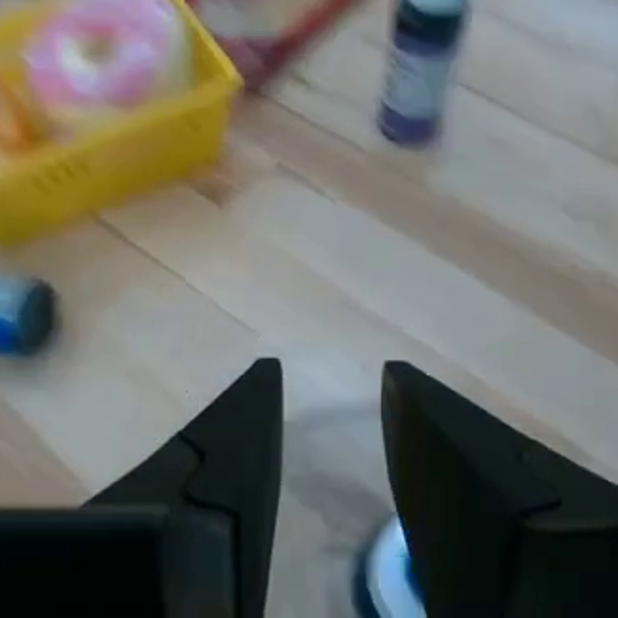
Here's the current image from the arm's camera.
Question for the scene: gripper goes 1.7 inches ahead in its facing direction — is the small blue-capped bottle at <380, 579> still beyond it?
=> Yes.
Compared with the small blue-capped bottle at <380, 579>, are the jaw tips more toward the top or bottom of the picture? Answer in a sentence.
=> The jaw tips are closer to the top edge than the small blue-capped bottle at <380, 579>.
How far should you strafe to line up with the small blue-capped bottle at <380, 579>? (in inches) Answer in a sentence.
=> The lateral offset of the small blue-capped bottle at <380, 579> from the gripper fingertips is 1.0 inches to the right.
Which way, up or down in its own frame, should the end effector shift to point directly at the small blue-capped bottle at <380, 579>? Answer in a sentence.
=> To aim directly at the small blue-capped bottle at <380, 579>, the end effector must shift, in its own frame, down.
